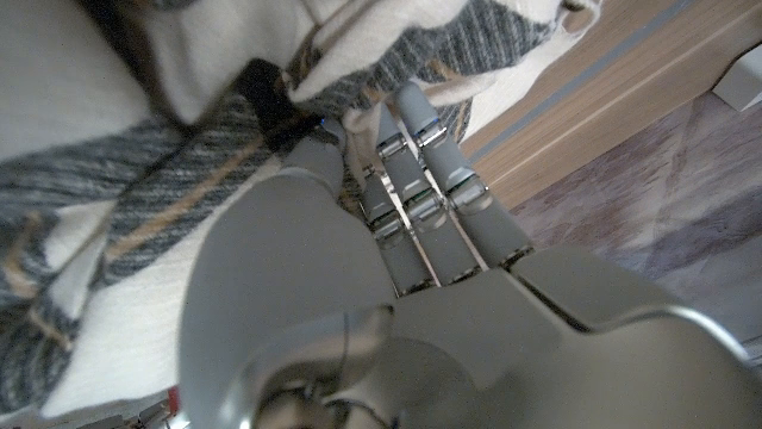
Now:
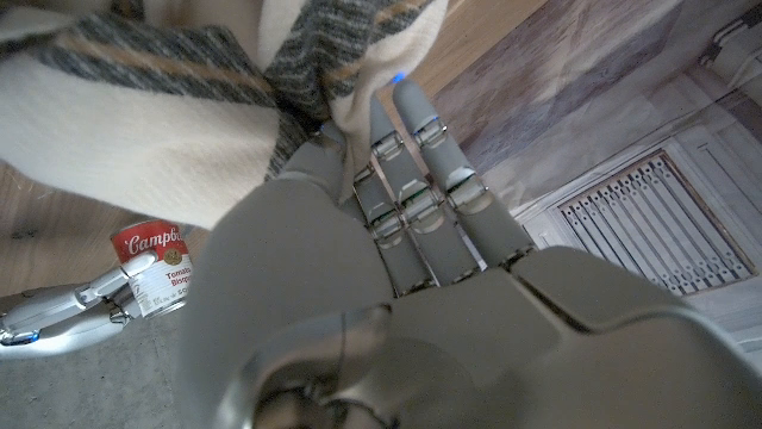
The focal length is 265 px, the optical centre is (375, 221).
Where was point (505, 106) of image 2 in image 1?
[585, 245]
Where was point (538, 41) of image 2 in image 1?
[621, 179]
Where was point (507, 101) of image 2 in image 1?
[588, 240]
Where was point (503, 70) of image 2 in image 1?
[578, 205]
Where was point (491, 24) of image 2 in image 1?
[565, 163]
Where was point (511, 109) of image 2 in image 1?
[593, 249]
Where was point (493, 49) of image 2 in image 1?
[565, 180]
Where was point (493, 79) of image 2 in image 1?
[567, 212]
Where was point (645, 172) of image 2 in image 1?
out of view
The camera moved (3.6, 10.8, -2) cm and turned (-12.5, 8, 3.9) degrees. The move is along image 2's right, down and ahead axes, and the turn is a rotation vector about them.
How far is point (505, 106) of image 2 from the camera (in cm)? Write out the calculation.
Same point in image 1: (585, 245)
Lens distortion: small, but non-square pixels can throw off triangulation
Depth ≈ 47.5 cm
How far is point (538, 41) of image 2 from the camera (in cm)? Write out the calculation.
Same point in image 1: (621, 179)
Lens distortion: small, but non-square pixels can throw off triangulation
Depth ≈ 45.8 cm
